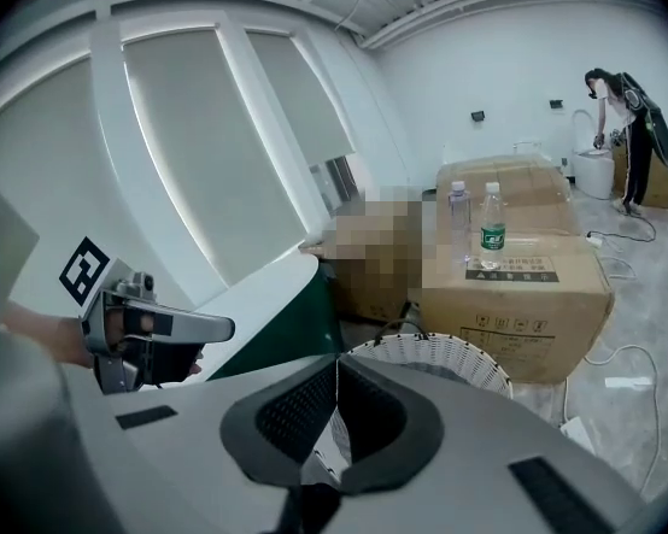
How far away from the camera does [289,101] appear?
1.271 m

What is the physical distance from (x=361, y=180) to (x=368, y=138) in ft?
1.511

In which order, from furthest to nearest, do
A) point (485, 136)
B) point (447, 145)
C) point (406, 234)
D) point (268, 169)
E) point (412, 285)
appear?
point (447, 145)
point (485, 136)
point (268, 169)
point (412, 285)
point (406, 234)

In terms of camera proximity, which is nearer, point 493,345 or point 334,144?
point 493,345

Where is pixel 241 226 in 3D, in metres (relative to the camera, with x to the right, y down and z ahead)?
(-0.616, -0.273, 1.137)

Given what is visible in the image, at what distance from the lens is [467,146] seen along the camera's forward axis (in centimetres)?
176.0

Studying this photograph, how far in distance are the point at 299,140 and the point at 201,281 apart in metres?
1.340

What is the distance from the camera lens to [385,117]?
1837 millimetres

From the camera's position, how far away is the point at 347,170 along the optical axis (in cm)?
179.7

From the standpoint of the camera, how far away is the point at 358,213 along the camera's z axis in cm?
108.4

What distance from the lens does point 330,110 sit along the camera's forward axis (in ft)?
4.899

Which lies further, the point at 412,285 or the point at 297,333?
the point at 412,285

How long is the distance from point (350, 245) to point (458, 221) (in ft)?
1.356

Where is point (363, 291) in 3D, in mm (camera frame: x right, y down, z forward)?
(138, 113, 844)

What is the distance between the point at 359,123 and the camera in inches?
61.20

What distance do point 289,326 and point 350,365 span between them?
0.513 metres

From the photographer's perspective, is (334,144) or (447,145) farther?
(447,145)

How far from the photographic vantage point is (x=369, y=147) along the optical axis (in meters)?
1.661

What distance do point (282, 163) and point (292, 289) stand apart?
104.5cm

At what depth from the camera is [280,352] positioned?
1.724 ft

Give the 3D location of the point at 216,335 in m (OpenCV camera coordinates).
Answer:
(-0.114, 0.066, 0.154)

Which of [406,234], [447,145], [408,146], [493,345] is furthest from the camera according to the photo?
[408,146]

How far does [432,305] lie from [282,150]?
1.304 metres
